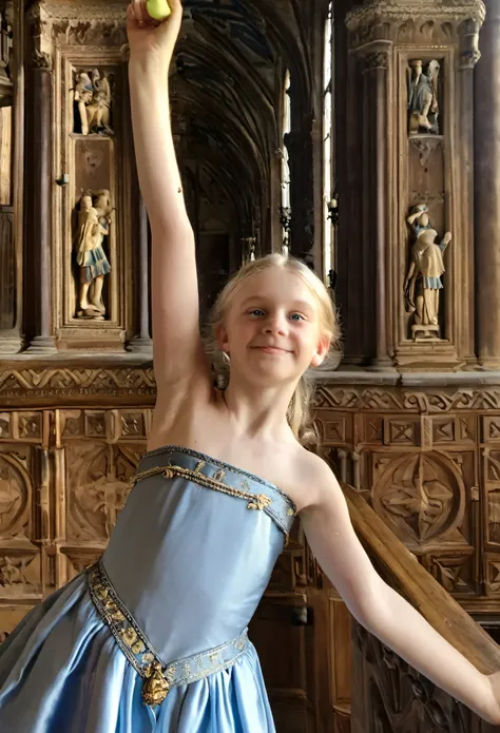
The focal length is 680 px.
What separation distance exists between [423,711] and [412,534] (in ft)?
10.6

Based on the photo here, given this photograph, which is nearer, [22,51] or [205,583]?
[205,583]

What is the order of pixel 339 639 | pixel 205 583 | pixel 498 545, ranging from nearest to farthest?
pixel 205 583 < pixel 339 639 < pixel 498 545

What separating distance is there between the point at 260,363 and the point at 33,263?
181 inches

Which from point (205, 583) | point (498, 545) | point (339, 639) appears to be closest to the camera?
point (205, 583)

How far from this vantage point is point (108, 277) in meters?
5.58

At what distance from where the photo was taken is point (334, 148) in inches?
257

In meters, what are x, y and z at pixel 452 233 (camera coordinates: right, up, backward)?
(1.52, 1.00, -5.12)

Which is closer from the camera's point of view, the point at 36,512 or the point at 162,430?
the point at 162,430

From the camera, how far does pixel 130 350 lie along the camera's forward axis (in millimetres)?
5516

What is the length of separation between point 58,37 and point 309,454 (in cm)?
525

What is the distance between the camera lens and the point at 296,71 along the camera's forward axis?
996 cm

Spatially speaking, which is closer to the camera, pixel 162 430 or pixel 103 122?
pixel 162 430

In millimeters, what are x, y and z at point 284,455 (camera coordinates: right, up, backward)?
(70, -181, -1393)

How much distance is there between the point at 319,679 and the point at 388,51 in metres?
4.47

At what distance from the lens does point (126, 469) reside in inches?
202

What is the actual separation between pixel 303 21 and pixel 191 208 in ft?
32.1

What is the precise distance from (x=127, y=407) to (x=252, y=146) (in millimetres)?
12364

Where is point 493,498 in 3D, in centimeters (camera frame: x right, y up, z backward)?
(174, -94, -487)

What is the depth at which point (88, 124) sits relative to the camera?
18.1 feet

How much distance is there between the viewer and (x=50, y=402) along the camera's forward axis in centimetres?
505

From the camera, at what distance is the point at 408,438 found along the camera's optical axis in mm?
4910

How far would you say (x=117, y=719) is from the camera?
1.20 metres
